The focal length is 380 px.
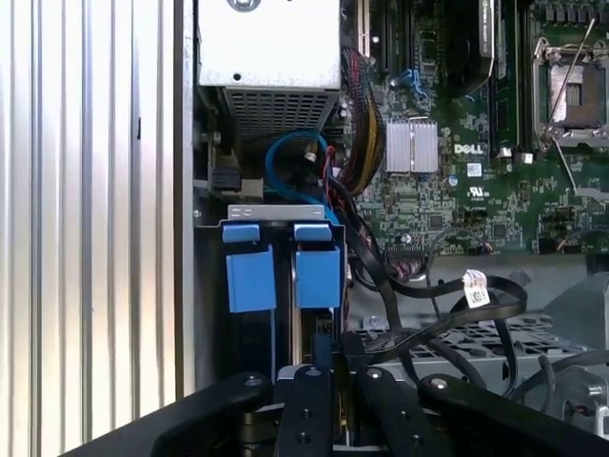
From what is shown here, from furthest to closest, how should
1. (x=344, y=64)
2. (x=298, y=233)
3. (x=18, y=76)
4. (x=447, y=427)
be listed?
(x=18, y=76) > (x=344, y=64) > (x=298, y=233) > (x=447, y=427)

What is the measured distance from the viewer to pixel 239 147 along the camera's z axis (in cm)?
22.7

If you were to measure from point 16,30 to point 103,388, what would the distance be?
1.003ft

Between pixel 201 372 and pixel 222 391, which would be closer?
pixel 222 391

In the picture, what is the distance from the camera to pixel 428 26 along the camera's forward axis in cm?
32.0

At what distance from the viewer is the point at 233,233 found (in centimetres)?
16.7

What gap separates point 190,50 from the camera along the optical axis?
0.156 metres

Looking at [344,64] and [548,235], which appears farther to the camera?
[548,235]

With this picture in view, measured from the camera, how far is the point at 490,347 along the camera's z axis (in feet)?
0.865

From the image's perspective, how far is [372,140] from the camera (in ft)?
0.771

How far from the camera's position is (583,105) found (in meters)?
0.332

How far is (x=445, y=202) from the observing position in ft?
1.052

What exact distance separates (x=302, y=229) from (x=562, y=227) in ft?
0.922

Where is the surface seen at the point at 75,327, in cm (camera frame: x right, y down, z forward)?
(-19.2, 7.9, 31.2)

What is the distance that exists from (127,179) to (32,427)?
22.0cm

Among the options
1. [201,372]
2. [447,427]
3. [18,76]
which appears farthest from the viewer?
[18,76]

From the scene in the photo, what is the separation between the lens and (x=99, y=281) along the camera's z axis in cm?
31.4

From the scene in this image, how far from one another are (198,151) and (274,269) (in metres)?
0.066

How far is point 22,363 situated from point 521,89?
18.89 inches

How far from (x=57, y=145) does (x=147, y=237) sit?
10.6 centimetres

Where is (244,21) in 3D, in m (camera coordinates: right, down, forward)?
(-0.027, -0.092, 0.163)

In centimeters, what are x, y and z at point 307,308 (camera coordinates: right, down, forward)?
(0.1, 3.6, 17.8)
